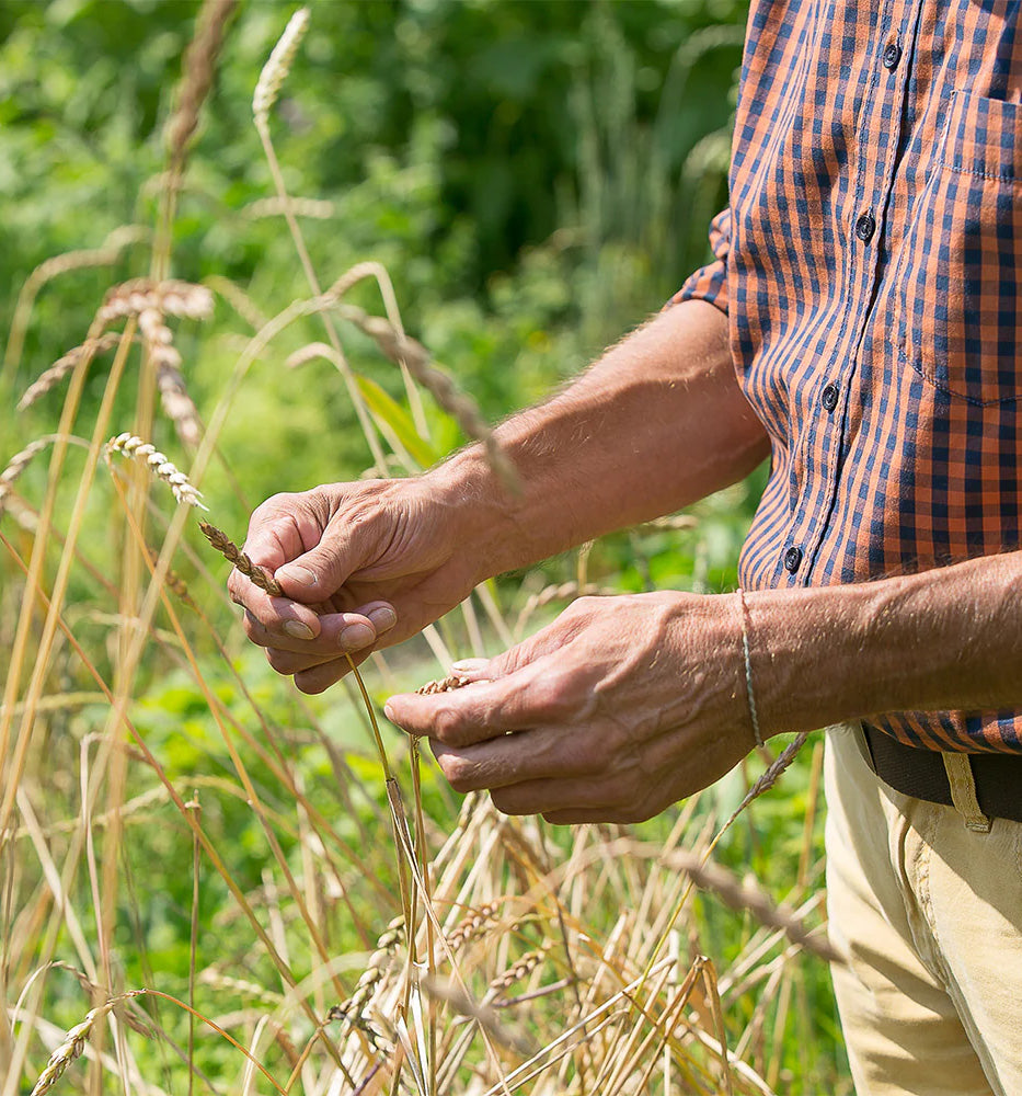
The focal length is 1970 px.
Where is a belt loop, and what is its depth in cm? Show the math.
Pixel: (965, 791)
Endpoints: (946, 751), (979, 832)
Apparent size = √((979 - 946)² + (832 - 751)²) = 87 px
Physical size ≈ 4.1 cm
Distance = focal length × physical size / apparent size = 1970 × 4.1 / 87 = 92.8 cm
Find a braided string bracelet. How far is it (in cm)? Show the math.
Pixel: (748, 668)
Endpoints: (739, 586), (758, 745)
Apparent size = √((758 - 739)² + (745 - 586)²) = 160 px
Physical size ≈ 7.0 cm
Distance = focal length × physical size / apparent size = 1970 × 7.0 / 160 = 86.2 cm
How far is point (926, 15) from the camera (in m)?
0.934
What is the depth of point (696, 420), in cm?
111.5
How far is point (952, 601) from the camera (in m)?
0.842
